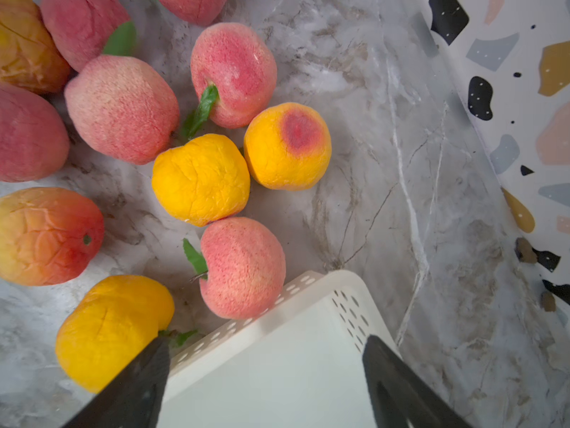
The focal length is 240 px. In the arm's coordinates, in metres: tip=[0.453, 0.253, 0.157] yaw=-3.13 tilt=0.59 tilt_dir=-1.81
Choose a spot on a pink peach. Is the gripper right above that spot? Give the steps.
Pink peach: pixel (242, 266)
Spot straight below the gripper: (250, 303)
Gap right in the image ~ -0.007 m
Gap up in the image ~ 0.023 m
Image right, in the arm's axes = (cos(yaw), sin(yaw)) = (cos(-3.13), sin(-3.13)) = (-1.000, -0.012)
Image up, in the arm's axes = (-sin(yaw), cos(yaw)) = (0.012, -1.000)
Move = gap right * image right + gap up * image up = -0.007 * (-1.000, -0.012) + 0.023 * (0.012, -1.000) = (0.007, -0.023) m
Target = tip + move = (0.453, 0.253) + (0.007, -0.023) = (0.460, 0.230) m
Length of the move = sqrt(0.007**2 + (-0.023)**2) = 0.024 m
Lined up (within 0.02 m)? 0.024 >= 0.02, so no
